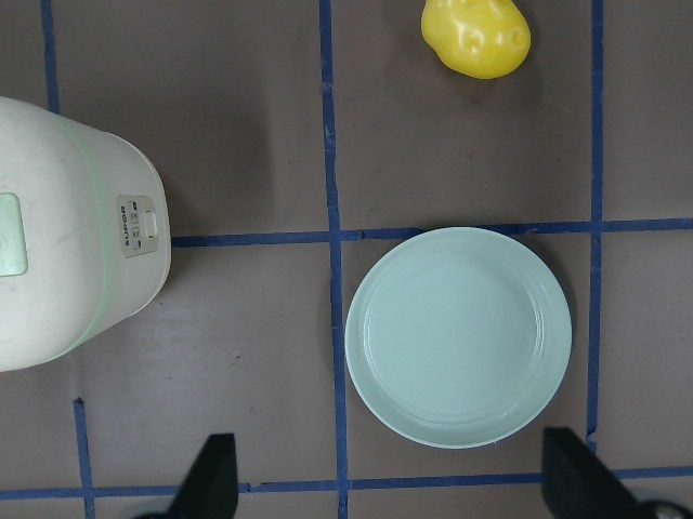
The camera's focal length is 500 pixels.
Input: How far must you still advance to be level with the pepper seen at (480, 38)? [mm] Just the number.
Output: 259
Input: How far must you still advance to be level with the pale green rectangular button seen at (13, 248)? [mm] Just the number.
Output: 122
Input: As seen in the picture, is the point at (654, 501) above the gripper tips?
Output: no
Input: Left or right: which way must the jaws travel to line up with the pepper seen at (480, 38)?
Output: right
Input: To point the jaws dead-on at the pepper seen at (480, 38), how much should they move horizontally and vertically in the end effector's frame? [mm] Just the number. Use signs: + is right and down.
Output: 92, -212
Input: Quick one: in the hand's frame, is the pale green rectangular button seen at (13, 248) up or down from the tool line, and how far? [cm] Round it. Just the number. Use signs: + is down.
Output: -5
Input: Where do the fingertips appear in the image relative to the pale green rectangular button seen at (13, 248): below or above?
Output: below
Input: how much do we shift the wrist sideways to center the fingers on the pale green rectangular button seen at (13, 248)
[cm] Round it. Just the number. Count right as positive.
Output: -20
